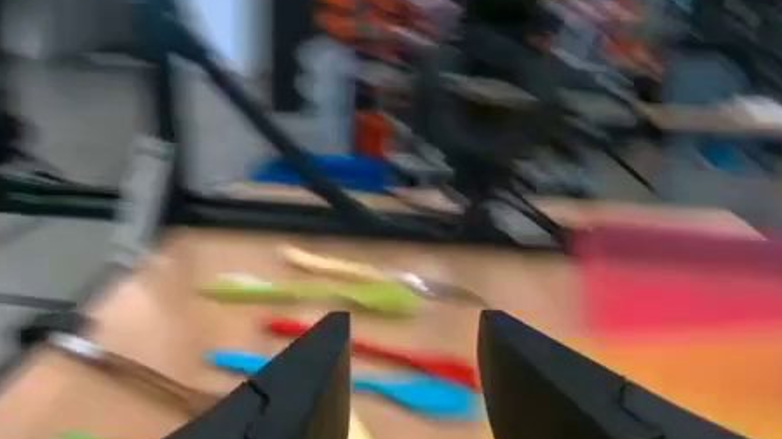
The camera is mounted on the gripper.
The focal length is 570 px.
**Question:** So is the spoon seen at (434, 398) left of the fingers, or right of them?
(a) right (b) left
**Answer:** a

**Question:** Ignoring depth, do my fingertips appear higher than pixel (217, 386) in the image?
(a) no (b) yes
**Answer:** b

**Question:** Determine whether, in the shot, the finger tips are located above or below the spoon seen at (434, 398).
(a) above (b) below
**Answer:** a

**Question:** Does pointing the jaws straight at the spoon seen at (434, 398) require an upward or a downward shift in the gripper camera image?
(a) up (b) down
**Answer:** b

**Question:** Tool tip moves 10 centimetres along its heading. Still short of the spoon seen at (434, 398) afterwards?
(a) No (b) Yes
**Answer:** b

